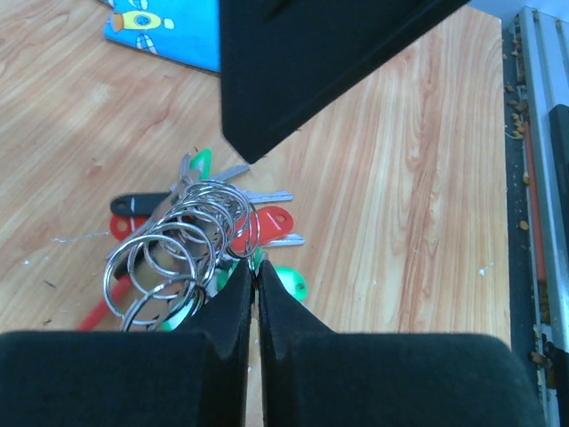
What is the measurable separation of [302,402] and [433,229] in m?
0.248

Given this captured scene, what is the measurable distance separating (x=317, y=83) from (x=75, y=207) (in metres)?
0.170

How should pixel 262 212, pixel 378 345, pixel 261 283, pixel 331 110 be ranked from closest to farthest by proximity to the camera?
pixel 378 345, pixel 261 283, pixel 262 212, pixel 331 110

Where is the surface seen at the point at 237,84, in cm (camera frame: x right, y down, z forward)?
(-1.1, -3.1, 9.2)

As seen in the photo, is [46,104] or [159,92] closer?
[46,104]

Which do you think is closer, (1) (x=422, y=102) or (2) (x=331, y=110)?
(2) (x=331, y=110)

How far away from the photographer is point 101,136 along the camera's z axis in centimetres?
23.1

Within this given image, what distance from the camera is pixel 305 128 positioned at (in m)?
0.281

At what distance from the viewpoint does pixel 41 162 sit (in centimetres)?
21.1

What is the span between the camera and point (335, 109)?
0.301 meters

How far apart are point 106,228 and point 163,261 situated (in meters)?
0.044

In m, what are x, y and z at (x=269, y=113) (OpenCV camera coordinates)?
(-0.004, -0.024, 0.093)

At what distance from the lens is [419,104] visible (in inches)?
13.10

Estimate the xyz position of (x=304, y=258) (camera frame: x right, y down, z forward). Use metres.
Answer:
(0.011, 0.026, 0.222)

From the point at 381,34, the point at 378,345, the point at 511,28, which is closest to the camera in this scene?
the point at 378,345

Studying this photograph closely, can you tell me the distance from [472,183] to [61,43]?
0.319m

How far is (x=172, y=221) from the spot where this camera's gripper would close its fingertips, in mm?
55

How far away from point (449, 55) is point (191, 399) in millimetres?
434

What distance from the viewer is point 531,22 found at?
0.490 meters

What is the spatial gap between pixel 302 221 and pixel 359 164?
7.0cm

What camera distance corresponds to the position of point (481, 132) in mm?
334

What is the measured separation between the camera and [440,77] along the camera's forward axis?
36.5 centimetres

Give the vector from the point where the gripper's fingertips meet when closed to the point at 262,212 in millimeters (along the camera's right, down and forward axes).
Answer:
(-2, -21, 79)

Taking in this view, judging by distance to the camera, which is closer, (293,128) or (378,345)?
(378,345)

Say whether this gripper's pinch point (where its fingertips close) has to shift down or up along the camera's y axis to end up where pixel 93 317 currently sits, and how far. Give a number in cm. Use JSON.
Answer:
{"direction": "down", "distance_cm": 2.9}

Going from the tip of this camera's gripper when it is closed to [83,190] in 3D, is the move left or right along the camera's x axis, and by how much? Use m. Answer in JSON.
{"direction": "left", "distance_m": 0.102}

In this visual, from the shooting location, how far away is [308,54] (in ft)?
0.273
